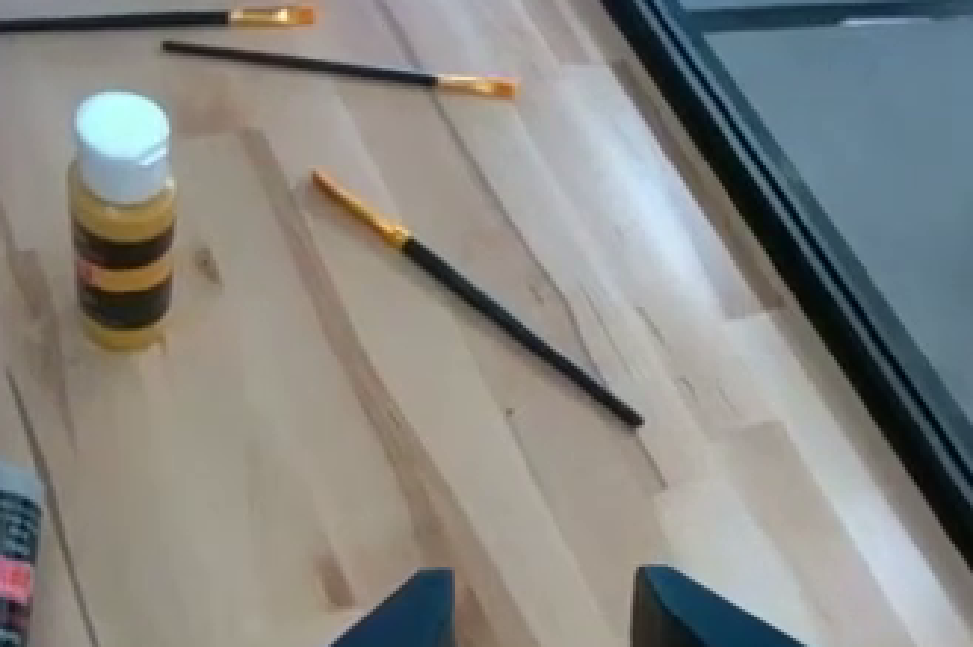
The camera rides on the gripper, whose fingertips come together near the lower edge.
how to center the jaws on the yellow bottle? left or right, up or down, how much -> 11.8 centimeters left, then 3.0 centimeters up
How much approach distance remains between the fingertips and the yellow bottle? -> 20.5 centimeters
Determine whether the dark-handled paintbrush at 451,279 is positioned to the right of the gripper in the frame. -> no
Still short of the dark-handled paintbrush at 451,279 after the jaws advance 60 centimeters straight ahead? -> no
